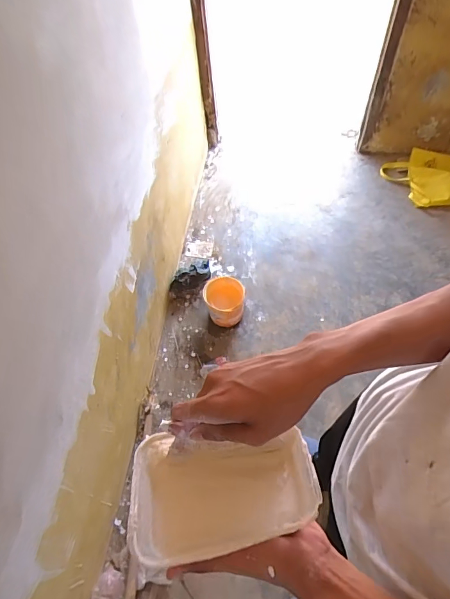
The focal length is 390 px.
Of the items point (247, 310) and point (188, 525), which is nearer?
point (188, 525)

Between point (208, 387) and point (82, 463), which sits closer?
point (208, 387)

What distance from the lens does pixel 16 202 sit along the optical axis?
2.556 feet

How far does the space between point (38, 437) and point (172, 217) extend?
962 mm

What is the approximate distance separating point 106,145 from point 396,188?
1406mm

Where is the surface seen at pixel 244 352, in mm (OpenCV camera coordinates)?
(79, 215, 1600)

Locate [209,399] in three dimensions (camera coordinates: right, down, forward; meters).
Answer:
(-0.013, 0.085, 0.335)

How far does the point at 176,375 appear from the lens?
1492mm

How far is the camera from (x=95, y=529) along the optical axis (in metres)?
1.15

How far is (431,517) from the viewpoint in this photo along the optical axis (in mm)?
313

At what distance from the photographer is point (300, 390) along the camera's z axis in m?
0.33

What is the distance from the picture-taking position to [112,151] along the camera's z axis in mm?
1016

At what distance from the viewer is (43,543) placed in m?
0.87

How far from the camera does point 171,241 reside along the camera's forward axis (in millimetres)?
1578

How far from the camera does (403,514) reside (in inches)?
13.77

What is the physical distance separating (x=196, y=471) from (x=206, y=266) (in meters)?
1.29

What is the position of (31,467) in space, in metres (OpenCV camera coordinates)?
(-0.407, 0.354, 0.828)

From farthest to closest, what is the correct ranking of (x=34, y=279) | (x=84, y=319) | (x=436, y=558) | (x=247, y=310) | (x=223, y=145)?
(x=223, y=145) > (x=247, y=310) > (x=84, y=319) > (x=34, y=279) > (x=436, y=558)

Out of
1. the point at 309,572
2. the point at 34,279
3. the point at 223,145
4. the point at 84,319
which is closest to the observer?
the point at 309,572

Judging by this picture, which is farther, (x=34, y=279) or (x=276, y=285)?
(x=276, y=285)

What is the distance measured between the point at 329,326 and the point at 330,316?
4.7cm

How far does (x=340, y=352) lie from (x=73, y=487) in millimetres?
902

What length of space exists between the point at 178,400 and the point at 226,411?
1167 mm
